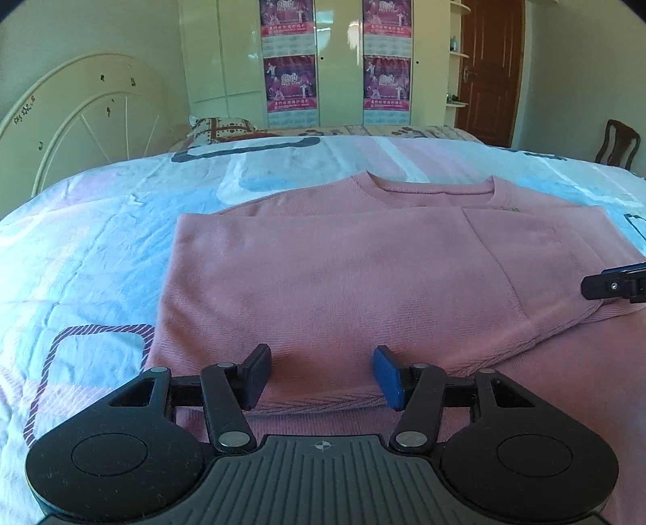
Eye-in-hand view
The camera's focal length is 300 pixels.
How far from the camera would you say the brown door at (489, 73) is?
Approx. 228.6 cm.
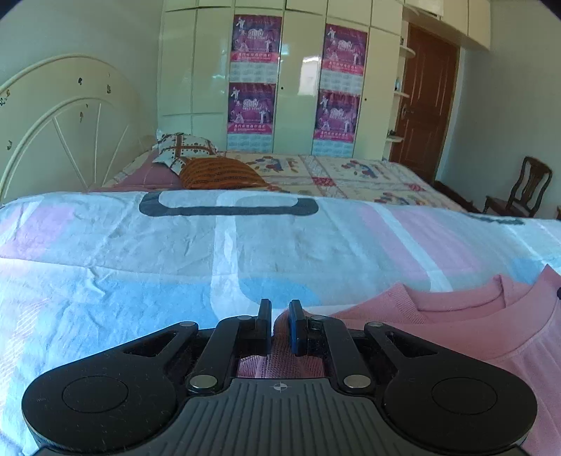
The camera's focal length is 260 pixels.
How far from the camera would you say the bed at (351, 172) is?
Approx. 153.4 cm.
